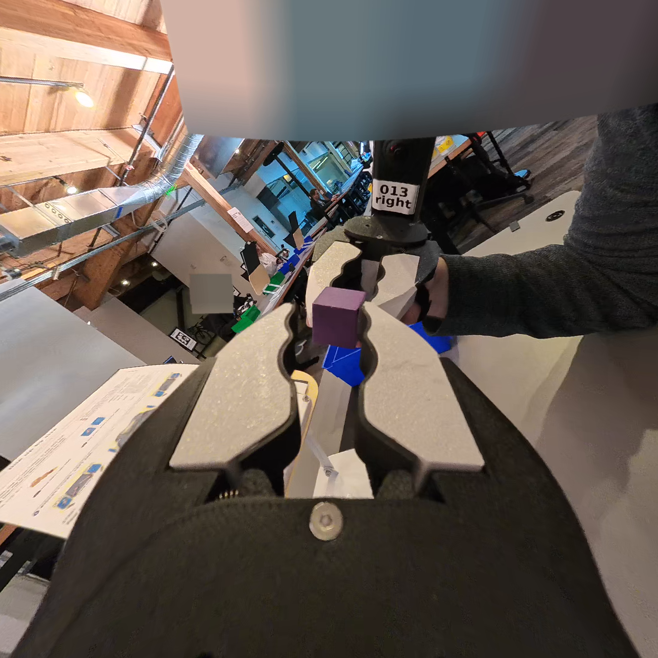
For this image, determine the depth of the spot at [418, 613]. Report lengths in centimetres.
4
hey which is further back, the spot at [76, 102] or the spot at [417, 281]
spot at [76, 102]
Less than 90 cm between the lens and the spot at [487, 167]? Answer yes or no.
no
